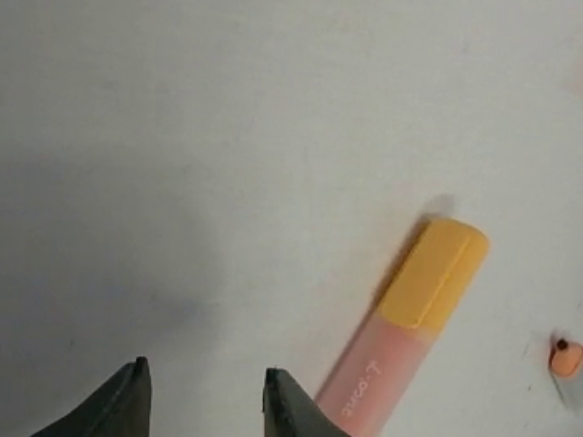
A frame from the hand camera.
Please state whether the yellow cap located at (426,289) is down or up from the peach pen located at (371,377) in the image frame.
up

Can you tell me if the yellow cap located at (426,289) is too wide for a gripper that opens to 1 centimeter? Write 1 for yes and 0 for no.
1

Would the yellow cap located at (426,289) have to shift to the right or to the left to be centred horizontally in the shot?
left

